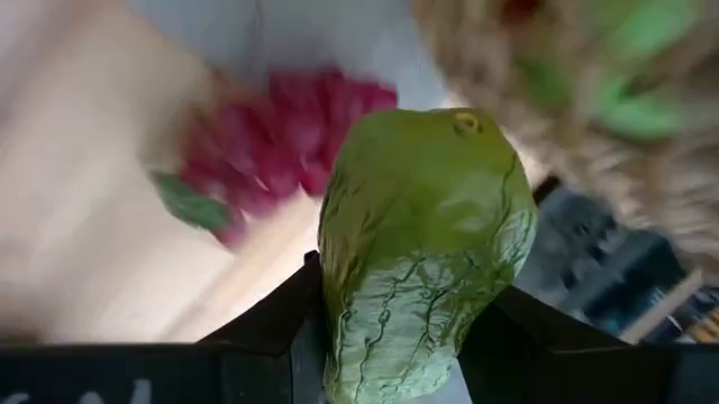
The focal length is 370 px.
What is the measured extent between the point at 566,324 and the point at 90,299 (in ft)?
0.823

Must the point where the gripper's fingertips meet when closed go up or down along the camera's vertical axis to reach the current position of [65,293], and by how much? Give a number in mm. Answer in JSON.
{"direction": "down", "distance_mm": 32}

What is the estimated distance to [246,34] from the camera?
0.173 meters

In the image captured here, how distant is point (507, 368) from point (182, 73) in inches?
6.90

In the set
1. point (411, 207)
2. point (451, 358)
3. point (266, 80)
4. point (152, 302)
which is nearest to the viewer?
point (411, 207)

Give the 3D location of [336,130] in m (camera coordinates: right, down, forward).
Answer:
(-0.010, -0.034, 0.168)

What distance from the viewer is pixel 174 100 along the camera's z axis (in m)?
0.174

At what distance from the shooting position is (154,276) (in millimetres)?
229

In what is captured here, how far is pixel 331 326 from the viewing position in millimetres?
82

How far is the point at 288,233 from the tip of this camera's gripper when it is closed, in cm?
16.5

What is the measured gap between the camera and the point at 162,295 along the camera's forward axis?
0.240 meters

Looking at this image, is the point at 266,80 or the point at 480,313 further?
the point at 266,80

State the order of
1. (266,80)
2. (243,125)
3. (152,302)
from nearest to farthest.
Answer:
(243,125) < (266,80) < (152,302)

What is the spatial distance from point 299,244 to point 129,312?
0.119 meters

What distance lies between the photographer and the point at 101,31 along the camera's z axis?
14.6 cm

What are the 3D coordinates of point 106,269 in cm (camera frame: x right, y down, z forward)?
(-14.6, 3.8, 21.0)

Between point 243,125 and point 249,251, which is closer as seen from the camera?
point 243,125

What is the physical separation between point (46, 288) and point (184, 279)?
0.071 m

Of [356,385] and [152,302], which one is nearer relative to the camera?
[356,385]

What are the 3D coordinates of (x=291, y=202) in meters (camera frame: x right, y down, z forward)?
(-0.045, -0.001, 0.247)

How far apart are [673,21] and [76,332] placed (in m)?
0.325

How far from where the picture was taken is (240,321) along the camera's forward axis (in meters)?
0.065

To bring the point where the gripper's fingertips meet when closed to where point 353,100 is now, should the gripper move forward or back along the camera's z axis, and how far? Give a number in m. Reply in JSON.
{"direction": "forward", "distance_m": 0.063}

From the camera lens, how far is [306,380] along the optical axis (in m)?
0.071

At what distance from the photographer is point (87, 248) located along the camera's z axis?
0.197m

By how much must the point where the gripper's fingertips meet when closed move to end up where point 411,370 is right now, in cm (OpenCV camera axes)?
(0.3, 2.2, -2.0)
